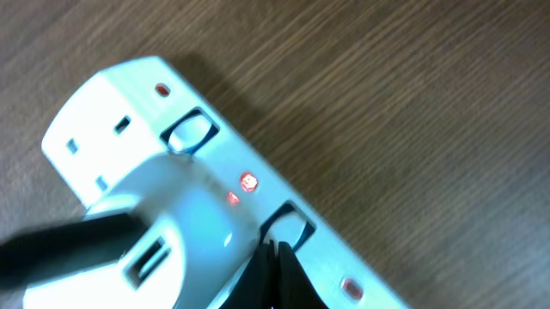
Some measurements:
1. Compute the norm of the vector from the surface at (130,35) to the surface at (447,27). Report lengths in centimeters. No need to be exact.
Approx. 16 cm
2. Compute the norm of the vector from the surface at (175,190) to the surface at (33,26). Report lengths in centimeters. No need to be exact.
Approx. 16 cm
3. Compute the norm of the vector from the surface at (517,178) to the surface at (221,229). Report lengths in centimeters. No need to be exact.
Approx. 12 cm
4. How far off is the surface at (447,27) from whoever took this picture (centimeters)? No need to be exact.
Approx. 12 cm
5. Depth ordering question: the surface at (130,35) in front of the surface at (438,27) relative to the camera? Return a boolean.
False
